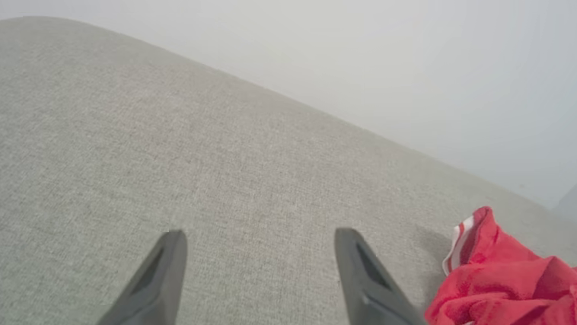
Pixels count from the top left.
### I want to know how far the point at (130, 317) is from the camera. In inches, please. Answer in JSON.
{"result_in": 2.8}

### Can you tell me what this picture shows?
Two dark gripper fingers point toward a plain grey fabric surface in front of a pale wall, with a crumpled red cloth with white trim at the lower right.

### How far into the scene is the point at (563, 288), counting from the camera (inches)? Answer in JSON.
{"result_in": 8.9}

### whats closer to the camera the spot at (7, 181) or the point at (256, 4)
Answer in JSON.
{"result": "spot at (7, 181)"}

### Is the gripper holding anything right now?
No, its two fingers are apart with nothing between them.

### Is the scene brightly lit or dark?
Brightly lit

